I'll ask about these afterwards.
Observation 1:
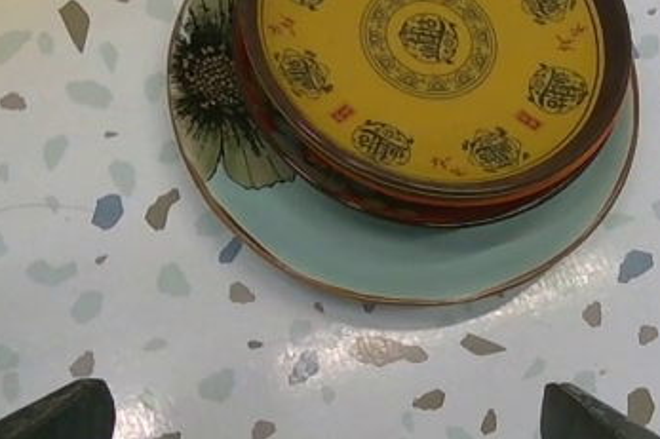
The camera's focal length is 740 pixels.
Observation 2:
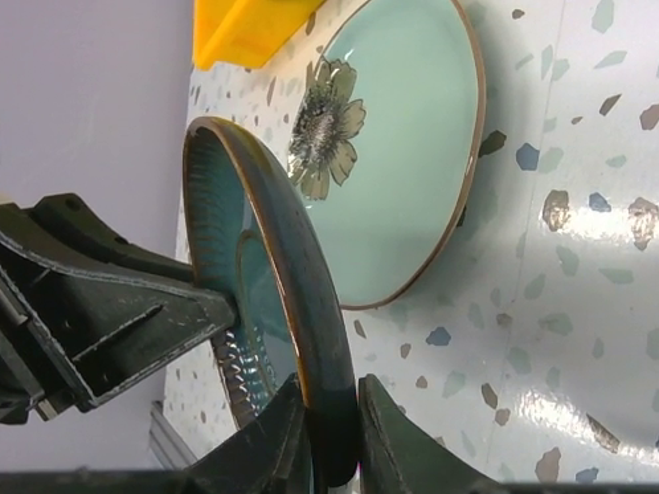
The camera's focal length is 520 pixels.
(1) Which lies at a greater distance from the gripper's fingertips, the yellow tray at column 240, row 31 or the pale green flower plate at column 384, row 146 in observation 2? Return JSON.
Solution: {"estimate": "yellow tray"}
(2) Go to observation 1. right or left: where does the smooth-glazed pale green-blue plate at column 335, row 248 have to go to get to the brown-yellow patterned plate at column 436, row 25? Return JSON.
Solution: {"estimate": "right"}
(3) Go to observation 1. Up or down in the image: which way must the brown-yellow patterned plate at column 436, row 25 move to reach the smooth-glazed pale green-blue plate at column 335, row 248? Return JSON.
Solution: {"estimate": "down"}
